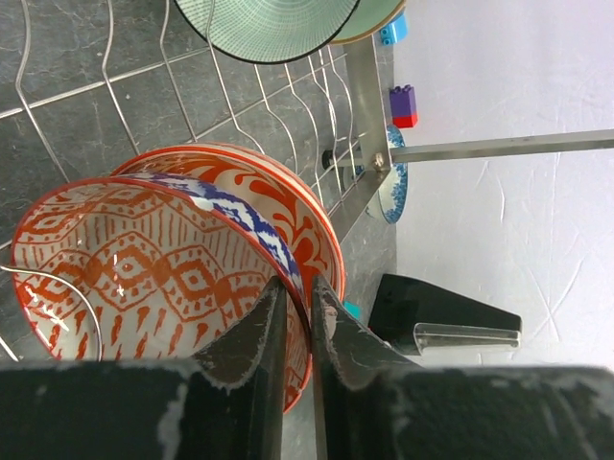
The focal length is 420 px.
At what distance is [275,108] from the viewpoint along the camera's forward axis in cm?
37.8

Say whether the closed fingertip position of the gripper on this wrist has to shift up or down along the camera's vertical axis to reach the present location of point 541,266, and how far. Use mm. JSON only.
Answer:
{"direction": "down", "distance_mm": 39}

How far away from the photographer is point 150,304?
182mm

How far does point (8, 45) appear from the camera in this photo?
0.186m

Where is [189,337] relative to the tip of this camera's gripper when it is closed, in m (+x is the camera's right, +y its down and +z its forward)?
(-0.048, 0.028, 0.031)

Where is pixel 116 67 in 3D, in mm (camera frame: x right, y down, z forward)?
(-109, -93, 235)

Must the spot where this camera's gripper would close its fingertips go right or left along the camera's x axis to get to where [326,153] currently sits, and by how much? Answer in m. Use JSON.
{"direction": "right", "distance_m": 0.025}

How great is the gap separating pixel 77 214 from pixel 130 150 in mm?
88

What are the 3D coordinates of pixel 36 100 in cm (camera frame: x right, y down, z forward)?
(-13.1, -6.3, 19.8)

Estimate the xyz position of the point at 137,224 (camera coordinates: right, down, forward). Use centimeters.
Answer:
(-7.2, -0.2, 17.5)

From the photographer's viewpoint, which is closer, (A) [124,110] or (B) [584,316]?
(A) [124,110]

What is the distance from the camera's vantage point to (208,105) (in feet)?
0.991

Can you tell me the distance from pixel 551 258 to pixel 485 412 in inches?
27.90

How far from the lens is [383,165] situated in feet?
1.415

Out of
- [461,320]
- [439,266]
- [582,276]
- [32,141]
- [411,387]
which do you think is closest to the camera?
[411,387]

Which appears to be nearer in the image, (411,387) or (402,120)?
(411,387)

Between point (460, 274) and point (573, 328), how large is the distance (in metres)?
0.183

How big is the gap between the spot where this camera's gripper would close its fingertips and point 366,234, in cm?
44.9

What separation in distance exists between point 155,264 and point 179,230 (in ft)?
0.065

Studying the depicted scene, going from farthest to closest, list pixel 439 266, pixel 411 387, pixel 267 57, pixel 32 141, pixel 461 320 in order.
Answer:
pixel 439 266 > pixel 461 320 > pixel 267 57 > pixel 32 141 > pixel 411 387

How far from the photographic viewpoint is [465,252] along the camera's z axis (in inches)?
27.44

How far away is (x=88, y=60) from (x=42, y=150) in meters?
0.057

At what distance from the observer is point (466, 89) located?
2.152ft

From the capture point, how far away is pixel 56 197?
0.158 meters

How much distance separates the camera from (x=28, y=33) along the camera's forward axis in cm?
19.4

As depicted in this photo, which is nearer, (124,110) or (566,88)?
(124,110)

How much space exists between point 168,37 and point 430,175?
1.734ft
